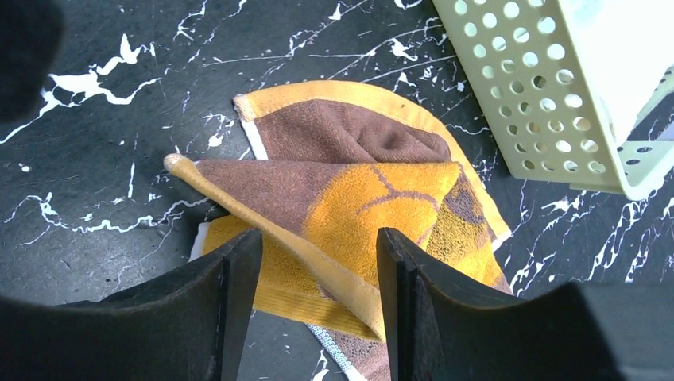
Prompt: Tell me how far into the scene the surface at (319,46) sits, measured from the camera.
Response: ~20.3 cm

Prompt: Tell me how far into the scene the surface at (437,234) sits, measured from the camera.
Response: ~20.5 cm

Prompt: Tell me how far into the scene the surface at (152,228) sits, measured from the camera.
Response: ~17.4 cm

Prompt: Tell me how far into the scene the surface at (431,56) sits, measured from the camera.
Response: ~23.5 cm

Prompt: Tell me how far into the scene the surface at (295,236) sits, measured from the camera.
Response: ~16.0 cm

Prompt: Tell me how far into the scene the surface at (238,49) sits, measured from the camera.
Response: ~18.5 cm

